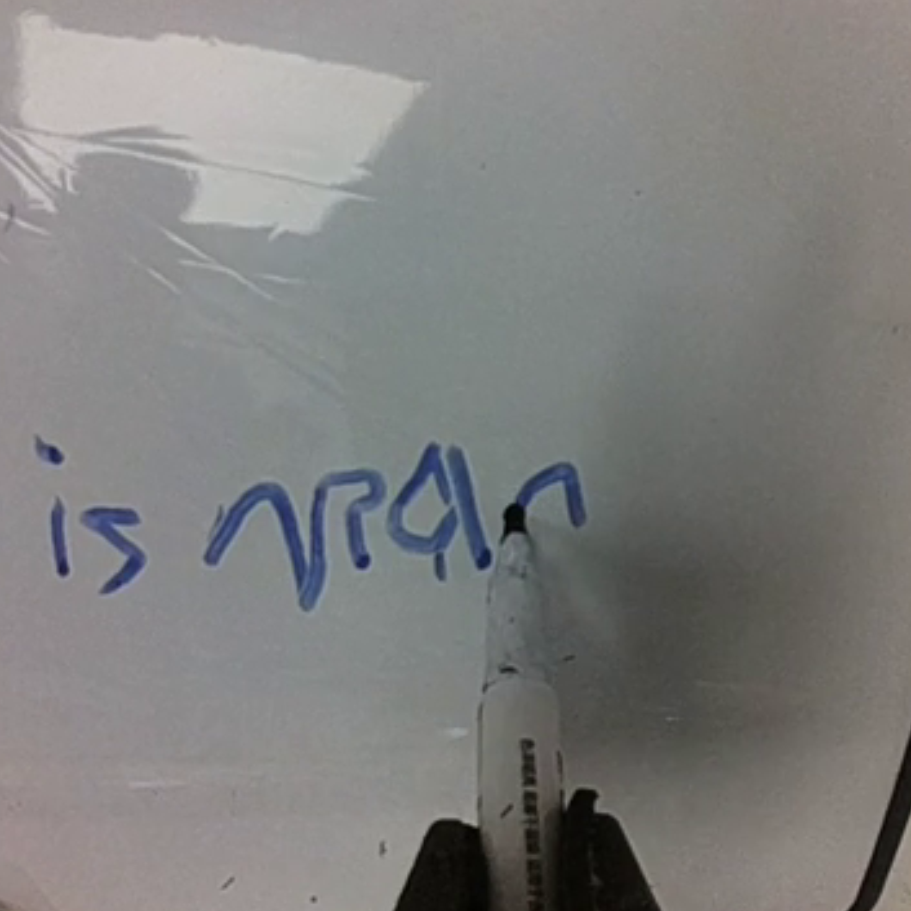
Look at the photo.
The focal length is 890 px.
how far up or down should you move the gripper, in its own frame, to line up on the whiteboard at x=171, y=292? Shift 2.0 inches up.
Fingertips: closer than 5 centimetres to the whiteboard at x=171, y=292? no
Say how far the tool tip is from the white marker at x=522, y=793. Looks like 0.4 inches.
